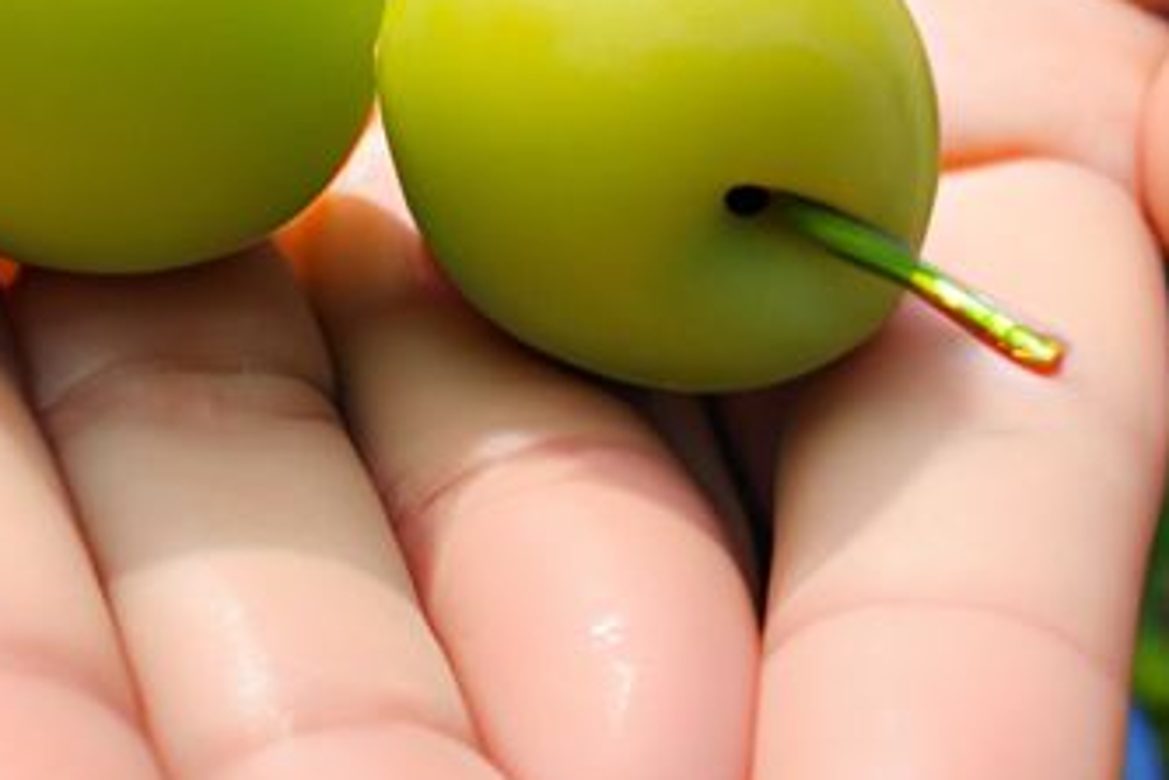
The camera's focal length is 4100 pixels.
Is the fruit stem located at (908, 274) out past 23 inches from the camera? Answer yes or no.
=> No.
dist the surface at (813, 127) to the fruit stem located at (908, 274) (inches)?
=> 0.4
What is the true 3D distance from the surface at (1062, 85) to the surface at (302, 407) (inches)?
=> 2.5
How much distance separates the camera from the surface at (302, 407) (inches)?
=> 10.2
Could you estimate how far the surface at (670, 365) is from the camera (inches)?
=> 10.1
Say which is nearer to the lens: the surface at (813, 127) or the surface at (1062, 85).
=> surface at (813, 127)
